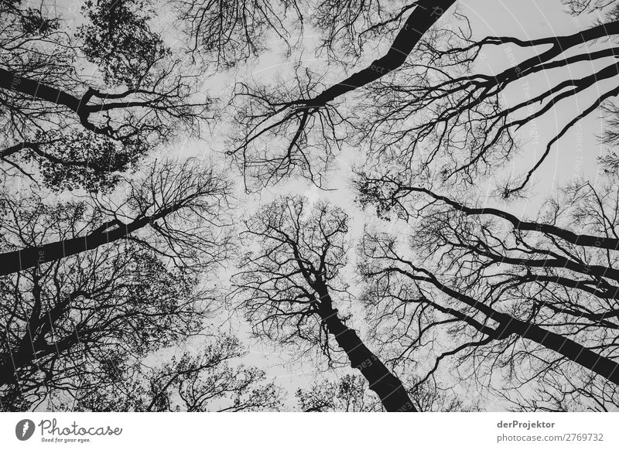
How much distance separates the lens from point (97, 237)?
7.63 m

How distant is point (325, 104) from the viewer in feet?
23.7

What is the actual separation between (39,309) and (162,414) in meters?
4.94

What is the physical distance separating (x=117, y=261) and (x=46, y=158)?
3.24 m

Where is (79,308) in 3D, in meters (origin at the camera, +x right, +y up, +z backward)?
(-6.35, -2.31, -7.66)

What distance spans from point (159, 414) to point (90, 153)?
672 centimetres

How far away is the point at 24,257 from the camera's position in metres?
7.24

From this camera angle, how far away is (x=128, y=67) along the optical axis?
7.15 meters

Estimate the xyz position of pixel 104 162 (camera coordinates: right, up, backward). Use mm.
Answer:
(-5595, 1696, -7562)

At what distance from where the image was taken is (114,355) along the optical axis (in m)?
7.79

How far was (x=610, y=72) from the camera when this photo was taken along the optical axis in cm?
633

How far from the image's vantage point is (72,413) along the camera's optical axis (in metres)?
5.59

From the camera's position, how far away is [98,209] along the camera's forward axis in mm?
7629

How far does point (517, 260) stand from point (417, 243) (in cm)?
281

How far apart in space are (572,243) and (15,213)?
15332 mm

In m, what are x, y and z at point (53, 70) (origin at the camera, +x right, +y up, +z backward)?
(-6.29, 3.78, -6.80)

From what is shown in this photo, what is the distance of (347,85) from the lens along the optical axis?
6703mm

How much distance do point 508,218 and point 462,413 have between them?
17.2ft
